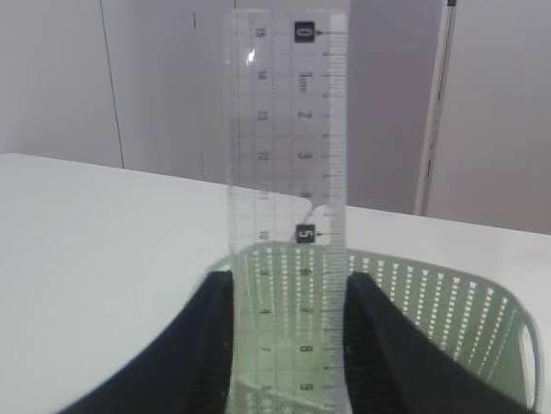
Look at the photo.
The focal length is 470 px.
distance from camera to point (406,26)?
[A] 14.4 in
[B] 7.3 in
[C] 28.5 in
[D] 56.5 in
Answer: [D] 56.5 in
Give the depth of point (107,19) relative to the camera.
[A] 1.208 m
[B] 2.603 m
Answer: [A] 1.208 m
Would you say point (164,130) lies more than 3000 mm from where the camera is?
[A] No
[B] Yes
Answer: [A] No
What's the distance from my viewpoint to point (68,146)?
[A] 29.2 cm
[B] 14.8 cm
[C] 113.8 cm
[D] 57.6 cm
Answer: [C] 113.8 cm
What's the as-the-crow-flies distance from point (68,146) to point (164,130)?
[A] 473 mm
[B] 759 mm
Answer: [A] 473 mm
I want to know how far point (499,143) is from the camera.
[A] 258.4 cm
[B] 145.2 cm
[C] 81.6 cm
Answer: [B] 145.2 cm
